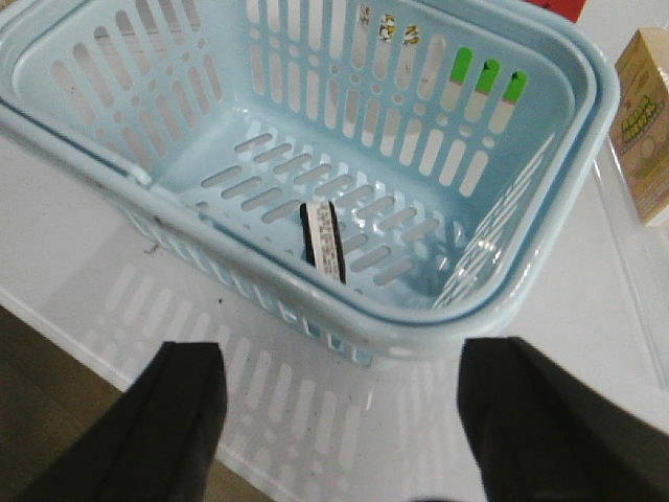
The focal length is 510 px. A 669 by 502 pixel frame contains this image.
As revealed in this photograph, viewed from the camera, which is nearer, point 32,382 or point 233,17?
point 233,17

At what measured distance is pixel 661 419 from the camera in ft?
1.235

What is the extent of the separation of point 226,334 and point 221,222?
0.187m

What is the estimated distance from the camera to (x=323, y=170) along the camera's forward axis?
18.44 inches

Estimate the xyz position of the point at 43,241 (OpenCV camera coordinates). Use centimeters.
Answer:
(-24.0, 0.2, 43.3)

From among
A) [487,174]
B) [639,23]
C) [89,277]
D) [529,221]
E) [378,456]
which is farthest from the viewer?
[639,23]

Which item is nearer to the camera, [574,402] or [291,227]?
[574,402]

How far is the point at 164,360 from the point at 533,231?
182 millimetres

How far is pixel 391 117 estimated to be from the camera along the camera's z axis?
0.436 metres

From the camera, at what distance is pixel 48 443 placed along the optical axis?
1061 millimetres

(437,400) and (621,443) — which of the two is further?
(437,400)

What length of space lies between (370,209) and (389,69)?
122mm

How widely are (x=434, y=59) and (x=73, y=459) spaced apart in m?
0.342

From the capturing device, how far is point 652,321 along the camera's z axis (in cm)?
41.3

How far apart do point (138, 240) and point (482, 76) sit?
0.298 metres

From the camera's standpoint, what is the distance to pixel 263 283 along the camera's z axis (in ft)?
0.746

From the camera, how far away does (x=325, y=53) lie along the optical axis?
1.318 feet

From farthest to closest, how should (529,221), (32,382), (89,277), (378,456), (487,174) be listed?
(32,382) > (89,277) > (487,174) > (378,456) > (529,221)

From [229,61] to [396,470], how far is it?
350 millimetres

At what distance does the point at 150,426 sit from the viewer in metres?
0.086

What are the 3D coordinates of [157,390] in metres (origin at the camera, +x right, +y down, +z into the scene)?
(-0.032, 0.028, 0.096)

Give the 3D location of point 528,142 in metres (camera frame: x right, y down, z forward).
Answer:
(0.130, -0.064, 0.342)

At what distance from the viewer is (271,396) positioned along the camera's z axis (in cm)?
37.8
